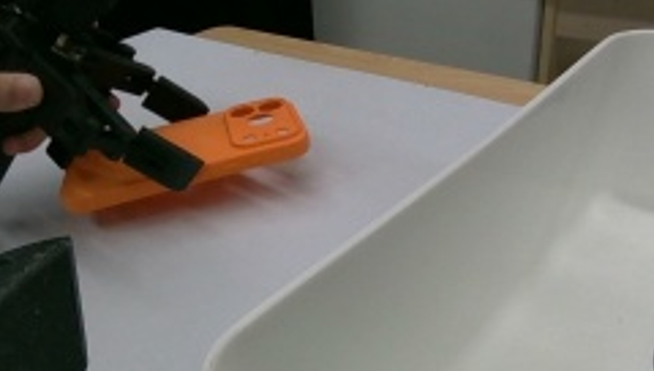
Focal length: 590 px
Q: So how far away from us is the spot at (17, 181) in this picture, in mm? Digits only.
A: 425
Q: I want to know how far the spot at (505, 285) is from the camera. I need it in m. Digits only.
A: 0.256
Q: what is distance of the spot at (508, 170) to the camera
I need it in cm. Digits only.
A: 22.5
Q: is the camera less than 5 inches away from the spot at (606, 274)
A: no
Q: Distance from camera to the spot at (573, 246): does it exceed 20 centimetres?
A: yes
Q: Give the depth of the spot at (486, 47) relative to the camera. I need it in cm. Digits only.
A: 160.9
